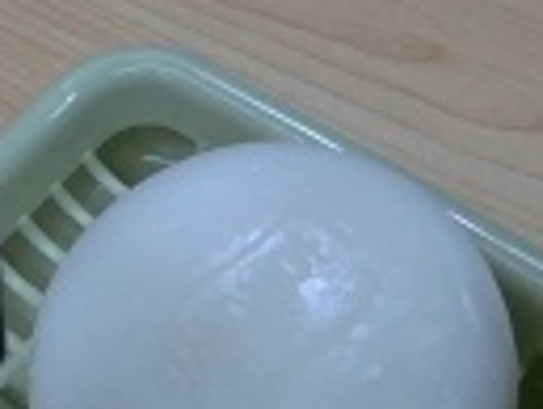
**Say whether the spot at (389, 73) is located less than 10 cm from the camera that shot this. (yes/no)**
No

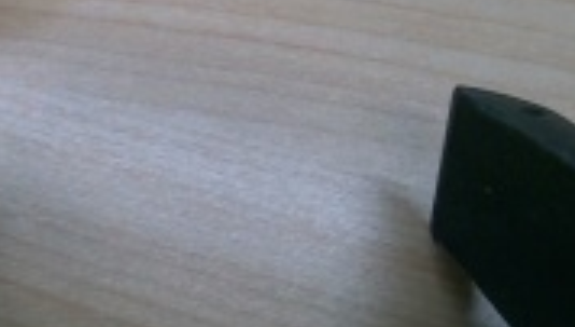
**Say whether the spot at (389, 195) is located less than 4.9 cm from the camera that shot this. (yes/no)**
No

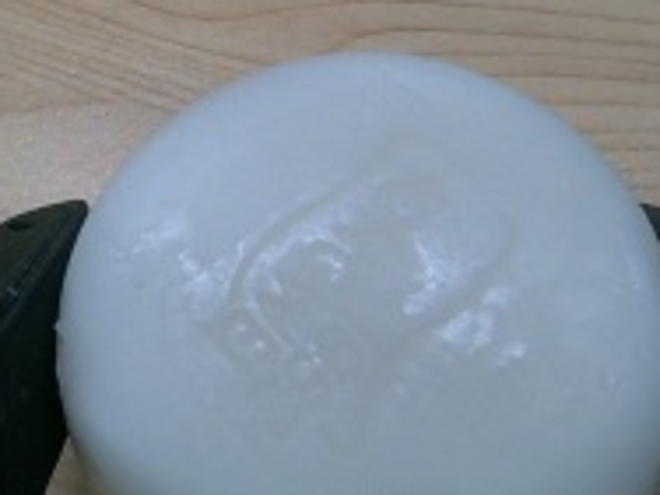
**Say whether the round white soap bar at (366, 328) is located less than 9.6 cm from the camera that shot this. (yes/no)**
Yes

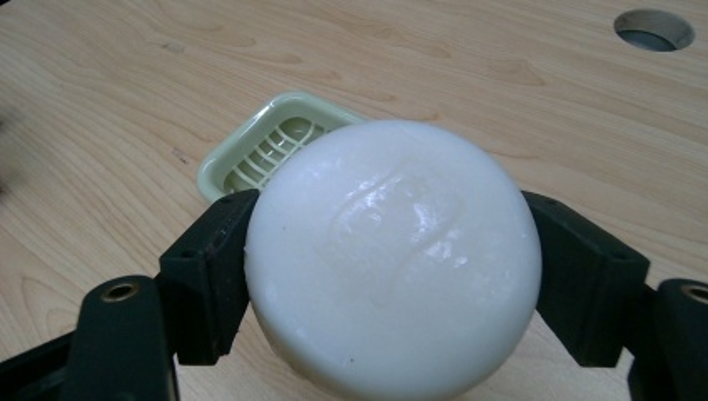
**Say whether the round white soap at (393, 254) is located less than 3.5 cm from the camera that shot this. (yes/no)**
No

